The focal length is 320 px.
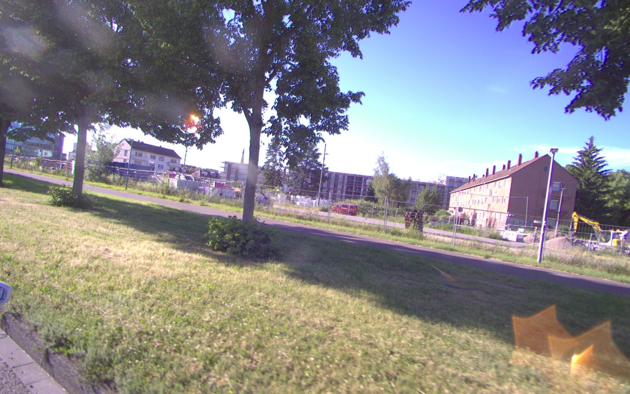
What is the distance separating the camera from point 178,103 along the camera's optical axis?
899 cm

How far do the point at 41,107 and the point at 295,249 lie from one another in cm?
1310

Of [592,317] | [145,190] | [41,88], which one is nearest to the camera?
[592,317]

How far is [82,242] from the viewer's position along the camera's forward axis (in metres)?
6.33

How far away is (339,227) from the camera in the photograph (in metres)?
17.8

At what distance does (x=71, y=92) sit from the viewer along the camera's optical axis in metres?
12.1

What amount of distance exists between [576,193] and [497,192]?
11.1 m

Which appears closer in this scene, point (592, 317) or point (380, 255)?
point (592, 317)

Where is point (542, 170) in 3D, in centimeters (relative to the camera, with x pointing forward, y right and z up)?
(5154, 3594, 543)

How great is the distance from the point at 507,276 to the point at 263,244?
6853 mm

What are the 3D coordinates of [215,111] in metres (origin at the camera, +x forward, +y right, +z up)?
(9.33, -2.91, 2.61)

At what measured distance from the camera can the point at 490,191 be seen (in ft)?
207

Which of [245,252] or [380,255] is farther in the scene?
[380,255]

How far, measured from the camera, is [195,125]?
928 centimetres

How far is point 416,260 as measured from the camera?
9.97m

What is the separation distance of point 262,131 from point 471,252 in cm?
1004

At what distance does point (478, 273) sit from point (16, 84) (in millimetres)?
18886

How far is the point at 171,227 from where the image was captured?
1067 cm

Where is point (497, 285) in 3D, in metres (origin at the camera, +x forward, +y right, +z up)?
(8.11, 4.54, -1.91)

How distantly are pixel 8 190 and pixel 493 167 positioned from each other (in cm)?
7978

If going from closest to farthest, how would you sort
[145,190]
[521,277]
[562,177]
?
1. [521,277]
2. [145,190]
3. [562,177]

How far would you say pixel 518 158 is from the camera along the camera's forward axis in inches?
2320

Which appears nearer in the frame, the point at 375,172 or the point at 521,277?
the point at 521,277
